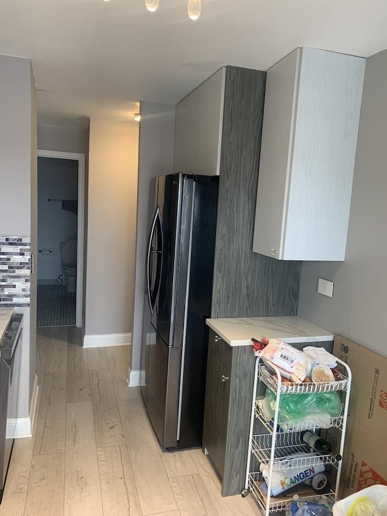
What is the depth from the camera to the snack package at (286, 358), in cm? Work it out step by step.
Opposite edges: (262, 349), (309, 374)
Actual size across the line of sight ≈ 26.0 cm
Size in pixels = sqrt((309 - 262)^2 + (374 - 349)^2) = 53 px
Focal length ≈ 400 px
Distance = focal length * actual size / size in pixels = 400 * 26.0 / 53 = 196.2 cm
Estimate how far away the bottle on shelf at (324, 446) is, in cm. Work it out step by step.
Opposite edges: (302, 434), (341, 459)
Actual size across the line of sight ≈ 25.1 cm
Size in pixels = sqrt((341 - 302)^2 + (459 - 434)^2) = 46 px
Distance = focal length * actual size / size in pixels = 400 * 25.1 / 46 = 218.3 cm
